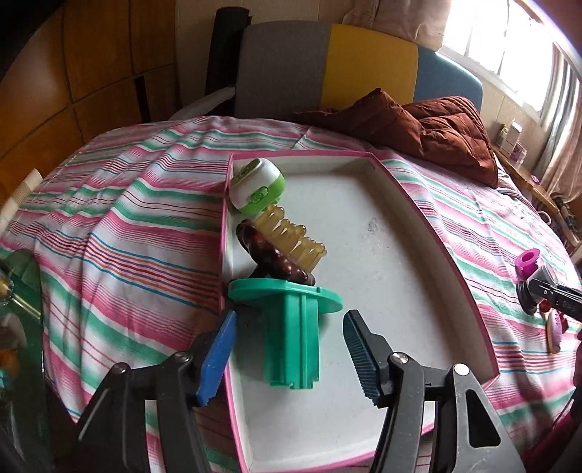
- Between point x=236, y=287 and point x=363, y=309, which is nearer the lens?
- point x=236, y=287
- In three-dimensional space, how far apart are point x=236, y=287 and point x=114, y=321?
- 0.125 m
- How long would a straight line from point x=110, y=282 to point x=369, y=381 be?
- 0.219 m
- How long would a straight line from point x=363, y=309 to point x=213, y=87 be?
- 1.129 m
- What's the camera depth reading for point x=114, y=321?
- 0.139 m
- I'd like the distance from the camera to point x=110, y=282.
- 0.160 m
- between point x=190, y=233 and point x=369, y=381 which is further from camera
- point x=190, y=233
